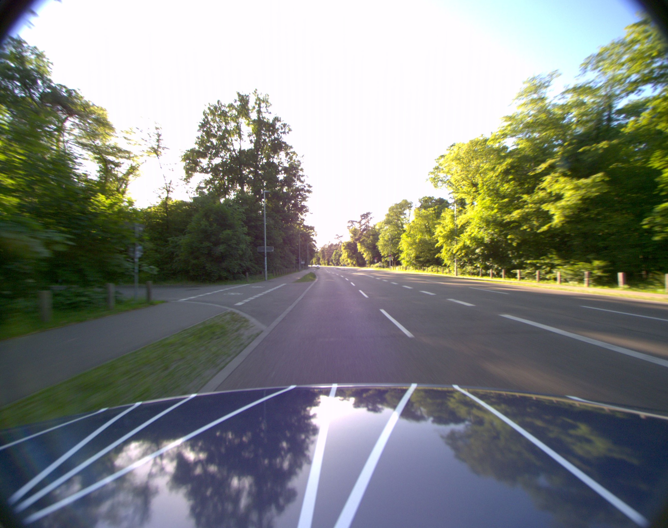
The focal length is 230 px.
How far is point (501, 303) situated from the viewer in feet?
27.0

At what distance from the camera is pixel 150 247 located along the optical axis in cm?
1797

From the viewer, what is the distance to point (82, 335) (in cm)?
556

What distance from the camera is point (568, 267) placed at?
15.0 metres

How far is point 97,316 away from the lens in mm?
7086

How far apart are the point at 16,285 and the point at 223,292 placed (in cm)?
706

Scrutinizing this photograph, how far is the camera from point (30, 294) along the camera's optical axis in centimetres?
696

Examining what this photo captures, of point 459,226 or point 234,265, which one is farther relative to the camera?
point 459,226

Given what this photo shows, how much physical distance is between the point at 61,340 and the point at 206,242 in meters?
14.4

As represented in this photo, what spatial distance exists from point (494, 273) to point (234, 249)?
24744mm

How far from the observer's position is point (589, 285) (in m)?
13.7

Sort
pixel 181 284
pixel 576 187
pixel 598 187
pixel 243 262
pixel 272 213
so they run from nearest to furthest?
pixel 598 187 → pixel 576 187 → pixel 181 284 → pixel 243 262 → pixel 272 213

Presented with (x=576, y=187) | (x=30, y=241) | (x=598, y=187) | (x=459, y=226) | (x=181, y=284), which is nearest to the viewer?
(x=30, y=241)

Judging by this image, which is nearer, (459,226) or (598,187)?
(598,187)

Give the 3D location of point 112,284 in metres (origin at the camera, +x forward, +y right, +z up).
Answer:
(8.56, -8.14, -0.66)

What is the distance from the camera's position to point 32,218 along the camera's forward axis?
7.98 m

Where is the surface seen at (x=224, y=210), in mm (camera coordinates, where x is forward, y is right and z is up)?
(18160, -8572, 4326)

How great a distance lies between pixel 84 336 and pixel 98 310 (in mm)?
2594

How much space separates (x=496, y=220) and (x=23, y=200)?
26268 millimetres

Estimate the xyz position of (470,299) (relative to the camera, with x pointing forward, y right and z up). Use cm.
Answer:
(925, 532, -129)

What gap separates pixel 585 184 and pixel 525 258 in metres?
7.81

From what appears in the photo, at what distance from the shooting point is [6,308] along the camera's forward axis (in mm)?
6544

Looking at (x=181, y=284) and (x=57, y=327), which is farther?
(x=181, y=284)
